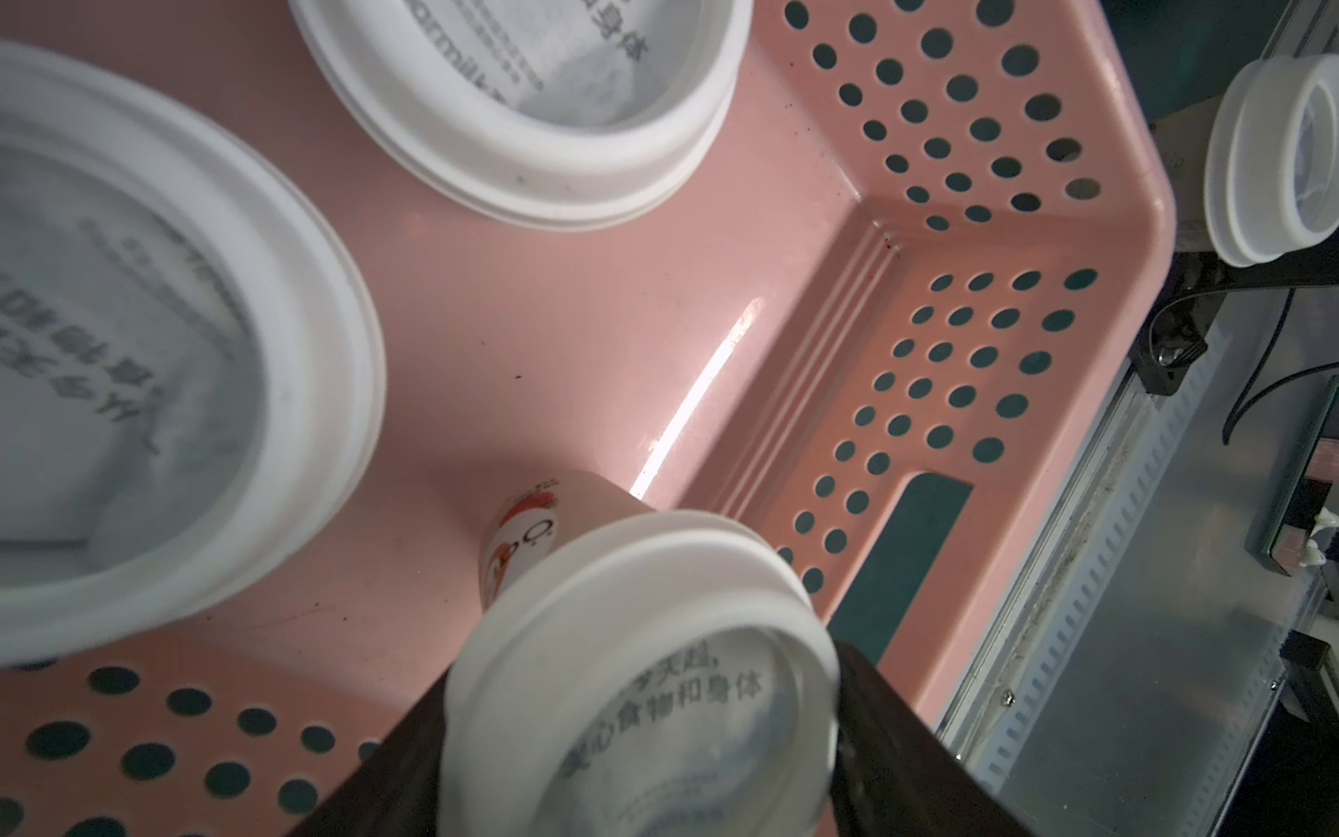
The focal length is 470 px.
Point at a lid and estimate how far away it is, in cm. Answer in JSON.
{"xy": [597, 690], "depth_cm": 6.5}
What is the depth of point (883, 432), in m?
0.17
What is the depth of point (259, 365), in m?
0.06
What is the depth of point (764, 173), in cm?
16.8
